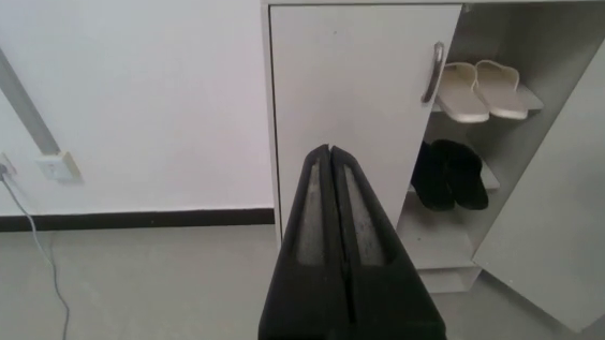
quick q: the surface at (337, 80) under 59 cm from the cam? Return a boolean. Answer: true
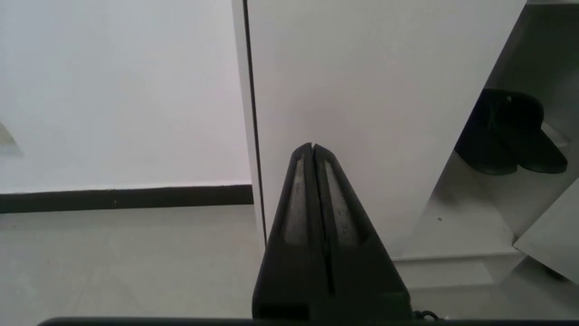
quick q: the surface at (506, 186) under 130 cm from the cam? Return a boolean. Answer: true
